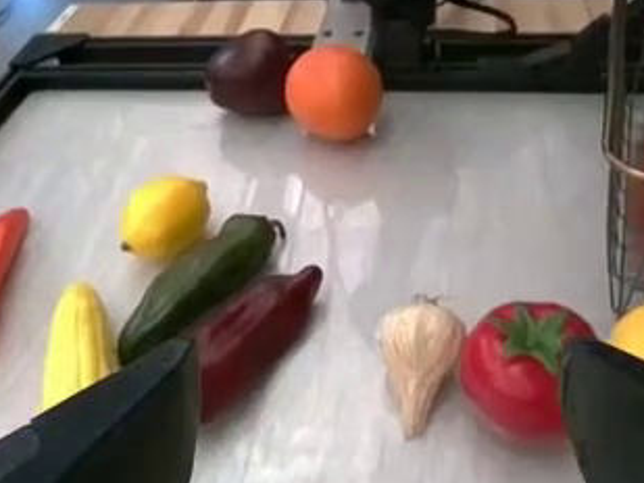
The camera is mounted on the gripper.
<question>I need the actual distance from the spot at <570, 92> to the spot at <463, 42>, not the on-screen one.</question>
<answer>about 10.5 cm</answer>
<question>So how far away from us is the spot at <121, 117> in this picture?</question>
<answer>about 60.1 cm</answer>
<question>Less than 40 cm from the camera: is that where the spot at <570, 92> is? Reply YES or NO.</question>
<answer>NO</answer>
